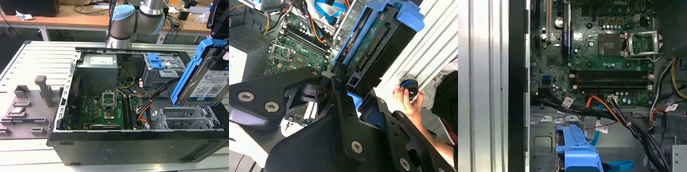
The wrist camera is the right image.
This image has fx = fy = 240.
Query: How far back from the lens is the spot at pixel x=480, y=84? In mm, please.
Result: ~474 mm
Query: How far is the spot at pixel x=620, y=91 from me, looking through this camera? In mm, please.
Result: ~469 mm
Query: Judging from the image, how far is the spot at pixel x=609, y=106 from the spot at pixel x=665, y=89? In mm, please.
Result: ~137 mm
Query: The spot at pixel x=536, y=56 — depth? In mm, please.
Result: ~464 mm
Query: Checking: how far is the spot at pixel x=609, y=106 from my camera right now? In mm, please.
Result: ~421 mm
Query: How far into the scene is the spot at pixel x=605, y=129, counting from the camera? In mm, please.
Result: ~423 mm
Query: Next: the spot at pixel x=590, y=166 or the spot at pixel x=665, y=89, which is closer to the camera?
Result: the spot at pixel x=590, y=166
